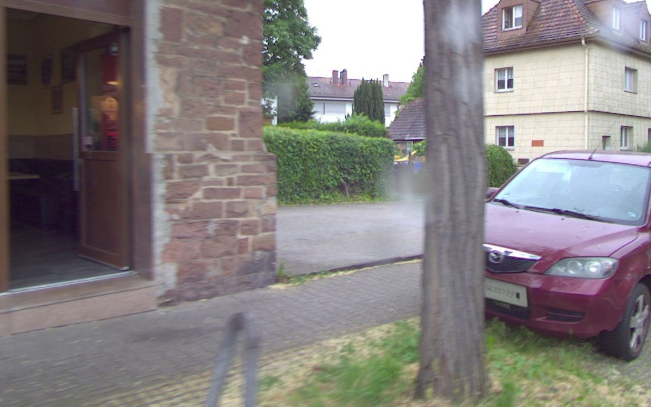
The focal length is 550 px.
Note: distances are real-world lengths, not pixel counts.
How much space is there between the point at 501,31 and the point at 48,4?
11.7 ft

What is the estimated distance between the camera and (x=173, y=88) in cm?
485

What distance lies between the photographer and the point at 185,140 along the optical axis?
16.3ft

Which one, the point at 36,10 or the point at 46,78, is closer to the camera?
the point at 36,10

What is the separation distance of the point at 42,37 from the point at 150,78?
573cm

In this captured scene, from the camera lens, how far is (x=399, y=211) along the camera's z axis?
13.9m

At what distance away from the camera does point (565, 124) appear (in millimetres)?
23446

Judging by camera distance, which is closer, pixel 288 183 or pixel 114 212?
pixel 114 212

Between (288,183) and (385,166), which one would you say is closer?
(288,183)

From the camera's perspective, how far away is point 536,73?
79.0 feet

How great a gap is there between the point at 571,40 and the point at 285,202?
15043 millimetres

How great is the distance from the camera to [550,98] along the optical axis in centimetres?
2366

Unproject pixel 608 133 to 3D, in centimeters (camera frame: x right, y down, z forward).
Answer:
(1264, -301, 2421)

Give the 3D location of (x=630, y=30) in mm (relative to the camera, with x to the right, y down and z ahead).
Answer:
(15263, -8367, 26834)

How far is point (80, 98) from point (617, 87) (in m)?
24.1

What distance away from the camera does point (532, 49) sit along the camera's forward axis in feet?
79.0

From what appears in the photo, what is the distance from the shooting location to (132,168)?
495cm

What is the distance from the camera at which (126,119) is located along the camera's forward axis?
16.3 feet

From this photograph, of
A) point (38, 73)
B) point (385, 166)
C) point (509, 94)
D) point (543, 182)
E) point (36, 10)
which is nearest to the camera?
point (36, 10)

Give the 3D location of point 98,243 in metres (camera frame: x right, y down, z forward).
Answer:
(-2.23, 0.38, 5.49)

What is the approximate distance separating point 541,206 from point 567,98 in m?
20.8

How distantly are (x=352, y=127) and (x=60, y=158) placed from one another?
24.7 meters

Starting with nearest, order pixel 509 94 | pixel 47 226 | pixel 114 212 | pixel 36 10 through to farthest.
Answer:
pixel 36 10 → pixel 114 212 → pixel 47 226 → pixel 509 94
